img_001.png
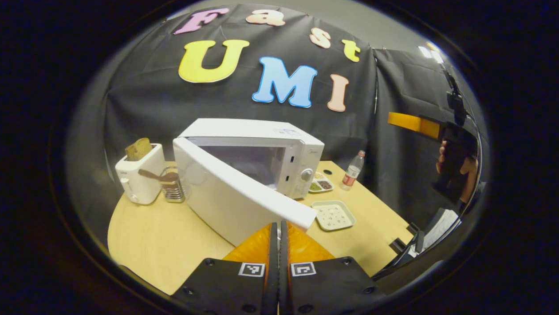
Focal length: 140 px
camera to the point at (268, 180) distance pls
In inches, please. 22.7 inches
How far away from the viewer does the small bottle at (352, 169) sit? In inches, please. 24.5 inches
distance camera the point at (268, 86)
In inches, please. 26.5 inches
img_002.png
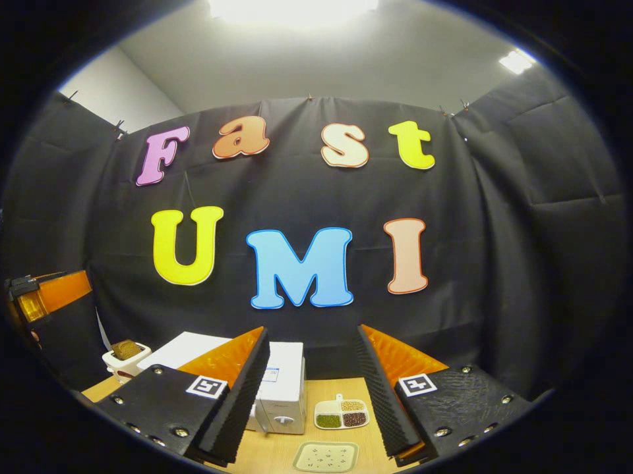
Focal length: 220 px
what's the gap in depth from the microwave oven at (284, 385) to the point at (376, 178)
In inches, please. 14.4 inches
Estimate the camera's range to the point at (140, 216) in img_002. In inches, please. 24.1 inches
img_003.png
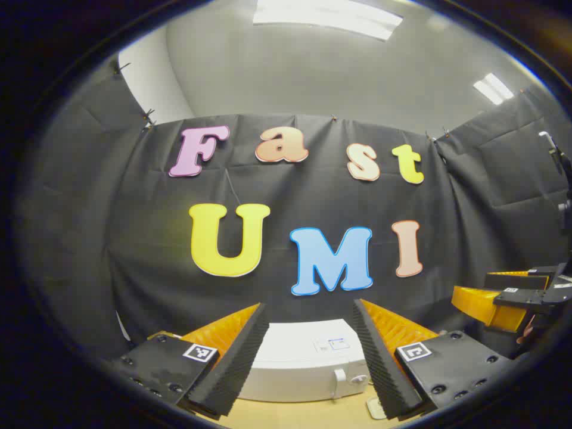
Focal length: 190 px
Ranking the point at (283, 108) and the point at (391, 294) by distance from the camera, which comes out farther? the point at (283, 108)
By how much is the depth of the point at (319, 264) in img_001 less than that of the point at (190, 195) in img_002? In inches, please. 22.7 inches
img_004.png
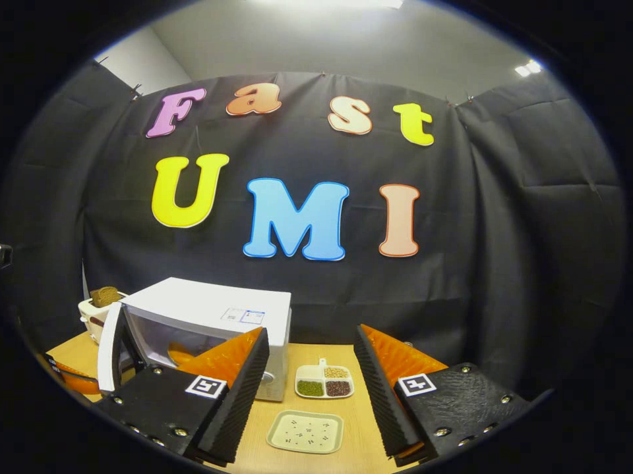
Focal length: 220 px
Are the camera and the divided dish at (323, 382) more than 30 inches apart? no
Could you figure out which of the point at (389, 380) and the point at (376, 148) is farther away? the point at (376, 148)
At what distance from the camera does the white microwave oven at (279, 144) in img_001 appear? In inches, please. 16.8 inches
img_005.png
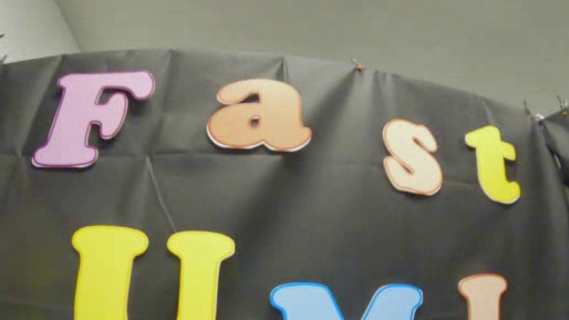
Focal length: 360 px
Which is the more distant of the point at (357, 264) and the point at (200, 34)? the point at (200, 34)
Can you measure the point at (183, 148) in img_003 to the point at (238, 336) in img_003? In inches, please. 41.2 inches
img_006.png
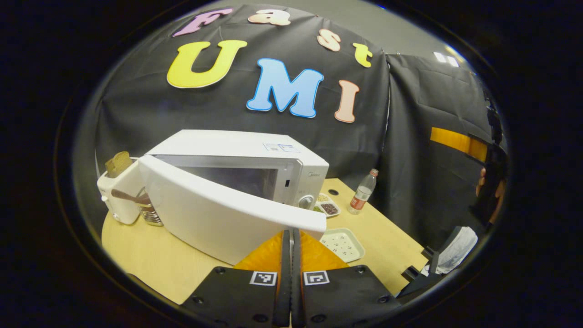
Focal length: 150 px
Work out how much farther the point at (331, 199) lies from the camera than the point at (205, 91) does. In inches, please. 8.7 inches
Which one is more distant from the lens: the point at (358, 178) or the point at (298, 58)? the point at (358, 178)
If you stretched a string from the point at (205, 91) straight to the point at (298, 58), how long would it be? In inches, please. 18.9 inches
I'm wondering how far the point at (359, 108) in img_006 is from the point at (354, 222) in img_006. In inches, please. 29.9 inches
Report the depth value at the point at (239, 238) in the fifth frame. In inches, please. 28.9 inches
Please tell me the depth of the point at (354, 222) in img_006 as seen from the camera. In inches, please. 20.9 inches
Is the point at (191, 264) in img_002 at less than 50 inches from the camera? yes
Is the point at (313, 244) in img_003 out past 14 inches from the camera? yes
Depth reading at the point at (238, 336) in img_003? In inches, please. 3.6 inches
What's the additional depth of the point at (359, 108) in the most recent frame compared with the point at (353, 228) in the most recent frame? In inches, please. 11.6 inches
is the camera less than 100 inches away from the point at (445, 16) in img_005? yes
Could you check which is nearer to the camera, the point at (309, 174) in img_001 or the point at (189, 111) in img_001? the point at (309, 174) in img_001
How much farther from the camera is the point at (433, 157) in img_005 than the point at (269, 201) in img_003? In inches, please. 6.6 inches
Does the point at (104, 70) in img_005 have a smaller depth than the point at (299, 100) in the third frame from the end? no
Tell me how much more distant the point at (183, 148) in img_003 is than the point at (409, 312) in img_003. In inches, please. 8.2 inches
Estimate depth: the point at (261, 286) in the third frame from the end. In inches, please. 25.7 inches
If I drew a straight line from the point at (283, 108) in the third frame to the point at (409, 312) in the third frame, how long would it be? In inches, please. 98.4 inches
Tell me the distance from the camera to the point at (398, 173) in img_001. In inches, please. 30.9 inches
